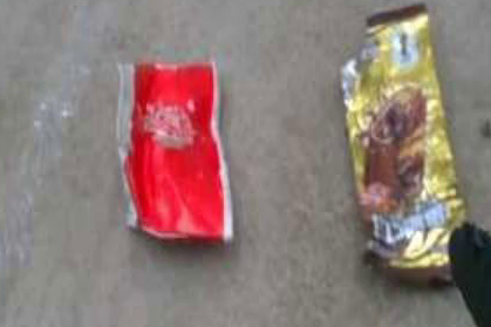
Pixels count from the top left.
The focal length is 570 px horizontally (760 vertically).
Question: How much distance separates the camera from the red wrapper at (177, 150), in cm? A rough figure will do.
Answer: The depth is 46 centimetres.

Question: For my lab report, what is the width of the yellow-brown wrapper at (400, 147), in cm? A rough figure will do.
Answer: Approximately 7 centimetres.

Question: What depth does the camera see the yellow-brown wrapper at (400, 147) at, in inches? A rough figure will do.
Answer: The yellow-brown wrapper at (400, 147) sits about 17 inches away.

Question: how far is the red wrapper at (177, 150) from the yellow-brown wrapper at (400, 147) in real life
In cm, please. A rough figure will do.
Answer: I'd say 17 centimetres.

